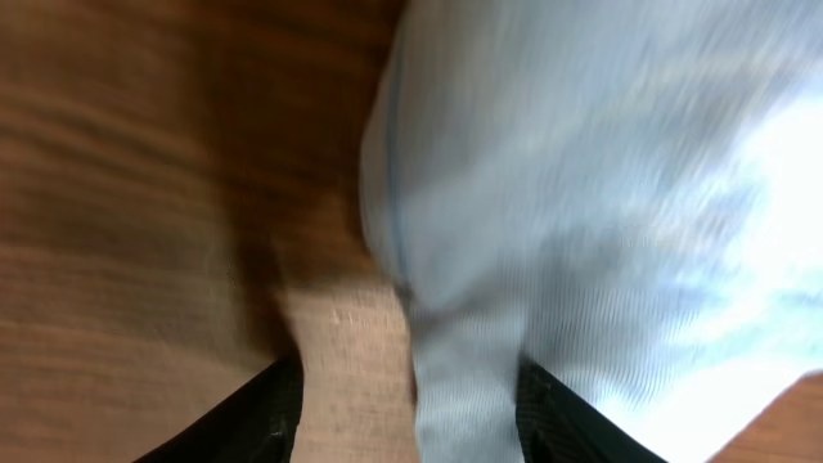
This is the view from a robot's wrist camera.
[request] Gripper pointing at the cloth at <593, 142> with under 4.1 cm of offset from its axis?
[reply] no
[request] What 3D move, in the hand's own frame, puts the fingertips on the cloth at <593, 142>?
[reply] right by 3.4 cm, then up by 5.3 cm, then forward by 0.6 cm
